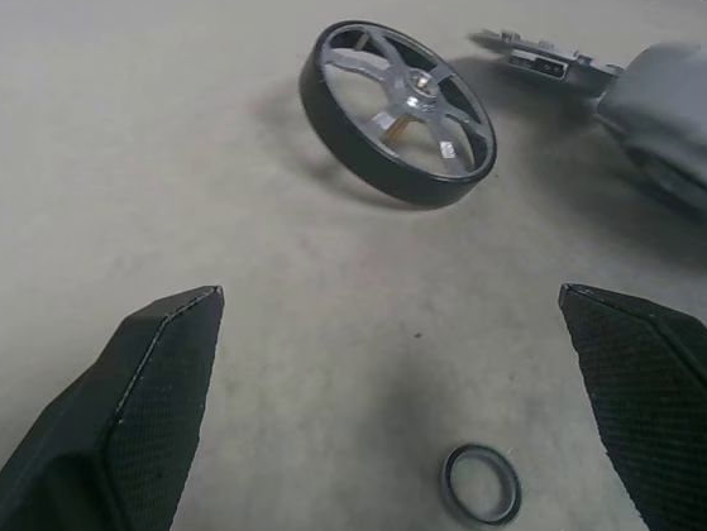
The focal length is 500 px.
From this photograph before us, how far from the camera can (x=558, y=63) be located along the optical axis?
0.713 feet

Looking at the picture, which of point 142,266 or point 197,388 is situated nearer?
point 197,388

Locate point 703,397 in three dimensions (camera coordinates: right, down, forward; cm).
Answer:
(4.5, 1.7, 6.5)

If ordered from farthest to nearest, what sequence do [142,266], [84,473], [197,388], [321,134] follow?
[321,134] > [142,266] > [197,388] > [84,473]

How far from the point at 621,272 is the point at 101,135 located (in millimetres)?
172

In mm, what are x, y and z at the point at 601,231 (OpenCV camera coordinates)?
(87, -12, 177)

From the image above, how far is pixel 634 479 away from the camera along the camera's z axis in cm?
7.9

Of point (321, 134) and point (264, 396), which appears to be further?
point (321, 134)

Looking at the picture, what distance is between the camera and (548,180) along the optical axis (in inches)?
7.51

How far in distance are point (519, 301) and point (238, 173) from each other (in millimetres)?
94

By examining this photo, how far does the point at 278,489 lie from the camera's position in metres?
0.099

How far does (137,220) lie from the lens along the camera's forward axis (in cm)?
13.3

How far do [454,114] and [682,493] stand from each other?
143 millimetres

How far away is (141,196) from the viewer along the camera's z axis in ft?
0.456

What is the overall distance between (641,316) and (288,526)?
0.072 meters

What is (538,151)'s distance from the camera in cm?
20.2

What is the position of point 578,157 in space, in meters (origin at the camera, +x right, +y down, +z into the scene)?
(0.091, -0.044, 0.204)

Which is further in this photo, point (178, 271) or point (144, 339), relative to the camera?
point (178, 271)

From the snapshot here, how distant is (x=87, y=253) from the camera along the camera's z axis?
122 mm

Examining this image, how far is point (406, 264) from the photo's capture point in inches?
5.83

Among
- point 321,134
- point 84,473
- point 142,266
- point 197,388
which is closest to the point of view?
point 84,473

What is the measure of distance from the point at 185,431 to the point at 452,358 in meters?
0.072

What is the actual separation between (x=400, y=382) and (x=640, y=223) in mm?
121
